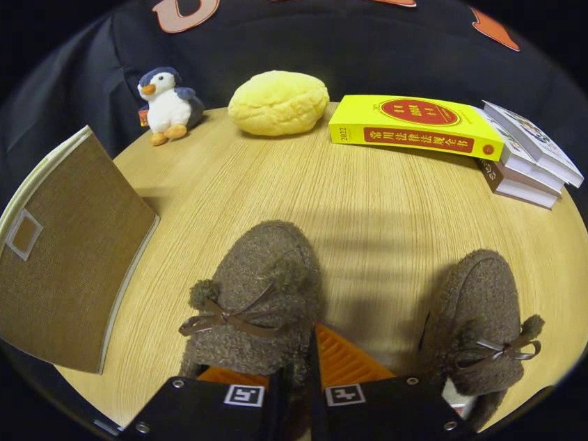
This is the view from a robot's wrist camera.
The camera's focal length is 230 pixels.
lens-to-table near 373,211 distance ... 23 centimetres.
nearer the camera, the yellow bun-shaped cushion near 278,103 or the toy penguin near 165,106 ... The yellow bun-shaped cushion.
camera range to the yellow book near 415,126 ... 26 centimetres.
viewer distance to pixel 158,284 ... 20 centimetres.
Euclidean the yellow bun-shaped cushion near 278,103–the yellow book near 415,126 ... 20 centimetres.
point-to-point distance the table near 373,211–the toy penguin near 165,106 ... 48 centimetres.
range to pixel 249,382 ... 7 centimetres.
